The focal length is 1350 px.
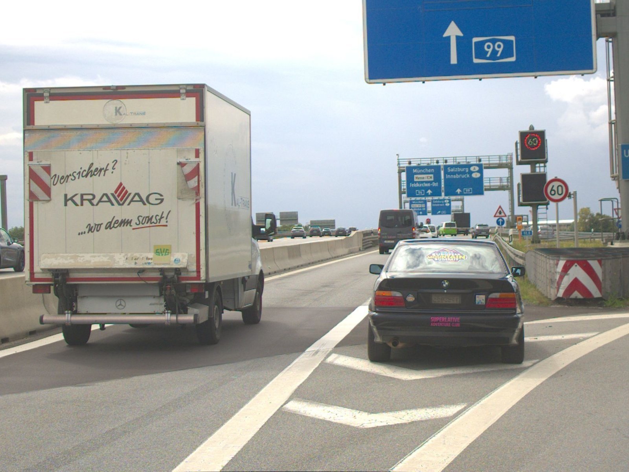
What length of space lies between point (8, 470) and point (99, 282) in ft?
21.8

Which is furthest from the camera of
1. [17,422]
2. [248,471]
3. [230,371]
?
[230,371]

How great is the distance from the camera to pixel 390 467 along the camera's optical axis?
8.51m

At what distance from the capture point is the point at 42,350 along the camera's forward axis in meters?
16.6

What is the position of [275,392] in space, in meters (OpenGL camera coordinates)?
(-0.35, -1.41, -12.22)

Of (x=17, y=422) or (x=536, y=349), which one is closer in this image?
(x=17, y=422)

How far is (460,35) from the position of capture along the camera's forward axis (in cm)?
3378

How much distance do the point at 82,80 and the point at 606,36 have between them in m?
21.2

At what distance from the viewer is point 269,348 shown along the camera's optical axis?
16367mm

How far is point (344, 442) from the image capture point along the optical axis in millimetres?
9490

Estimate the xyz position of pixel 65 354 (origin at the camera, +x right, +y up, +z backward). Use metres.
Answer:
(-2.88, -1.36, -15.53)

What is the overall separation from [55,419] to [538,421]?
3767mm

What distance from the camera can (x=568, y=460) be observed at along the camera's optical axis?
8.79 meters

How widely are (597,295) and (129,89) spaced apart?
11558 mm

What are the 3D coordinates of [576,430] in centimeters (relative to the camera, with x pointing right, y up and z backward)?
(194, -143, -1004)

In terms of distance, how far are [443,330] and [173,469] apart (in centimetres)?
558

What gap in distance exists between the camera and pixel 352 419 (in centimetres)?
1057

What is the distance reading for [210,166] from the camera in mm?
15130

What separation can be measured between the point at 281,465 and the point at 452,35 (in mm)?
26358

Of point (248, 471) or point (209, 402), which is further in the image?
point (209, 402)

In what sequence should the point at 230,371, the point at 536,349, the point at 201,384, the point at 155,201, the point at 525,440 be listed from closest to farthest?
the point at 525,440
the point at 201,384
the point at 230,371
the point at 155,201
the point at 536,349

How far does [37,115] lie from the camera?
594 inches

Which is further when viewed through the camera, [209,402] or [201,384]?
[201,384]
